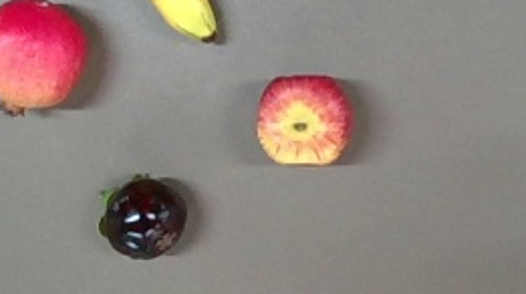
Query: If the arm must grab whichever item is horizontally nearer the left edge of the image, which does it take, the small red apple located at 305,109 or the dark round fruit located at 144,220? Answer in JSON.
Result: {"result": "the dark round fruit"}
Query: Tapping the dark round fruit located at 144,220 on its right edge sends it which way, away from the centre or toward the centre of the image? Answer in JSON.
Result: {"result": "away from the centre"}
